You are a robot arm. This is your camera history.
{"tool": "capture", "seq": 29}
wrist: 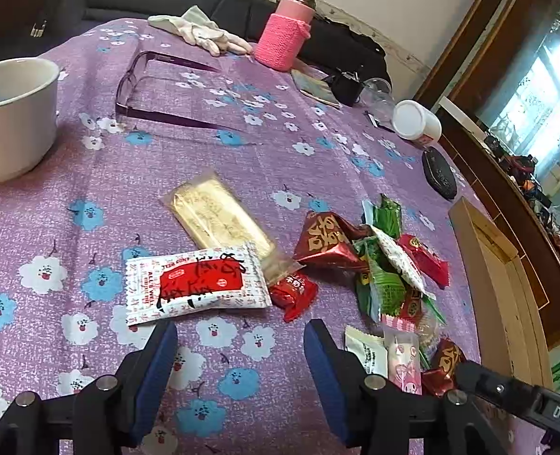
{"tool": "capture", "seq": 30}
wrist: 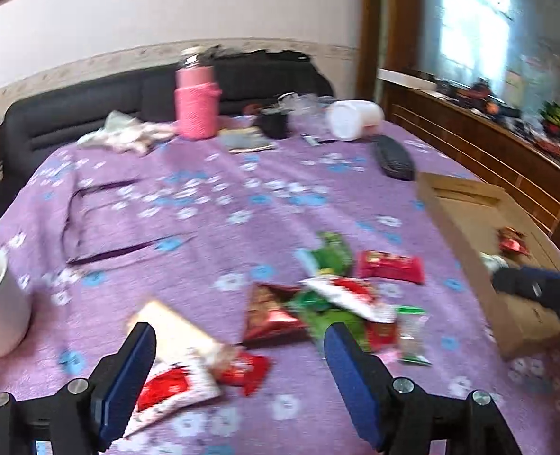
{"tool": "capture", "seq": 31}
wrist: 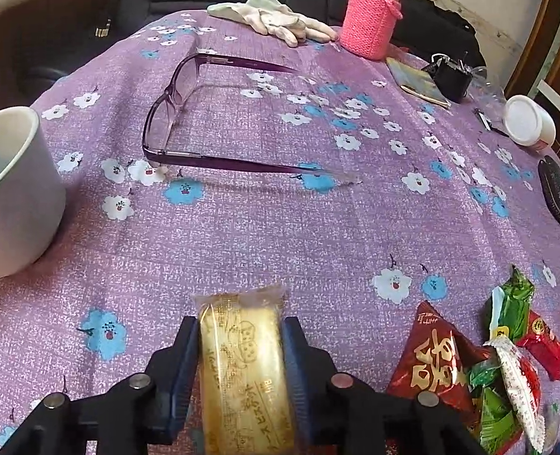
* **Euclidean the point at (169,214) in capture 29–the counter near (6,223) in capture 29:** 108 mm
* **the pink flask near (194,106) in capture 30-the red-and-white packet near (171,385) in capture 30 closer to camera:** the red-and-white packet
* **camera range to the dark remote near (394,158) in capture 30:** 458 mm
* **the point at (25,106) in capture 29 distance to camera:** 104 mm
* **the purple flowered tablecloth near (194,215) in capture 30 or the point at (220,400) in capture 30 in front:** the point at (220,400) in capture 30
